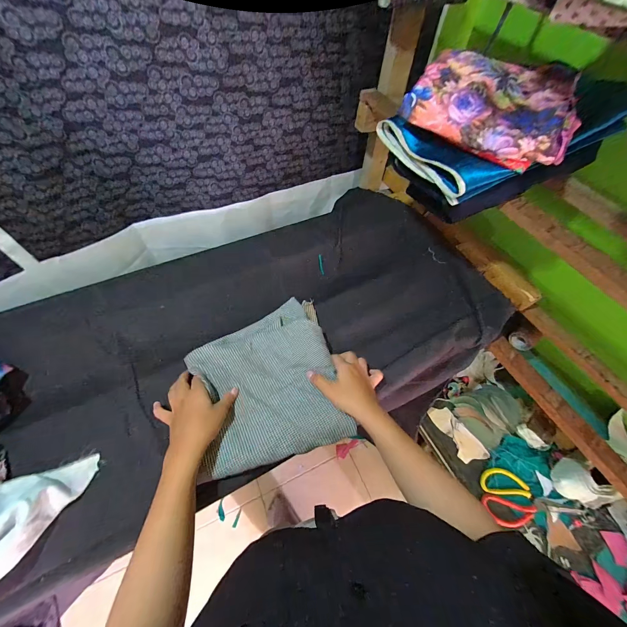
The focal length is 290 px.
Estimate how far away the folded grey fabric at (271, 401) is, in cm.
47.8
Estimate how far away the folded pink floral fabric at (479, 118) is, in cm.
45.5
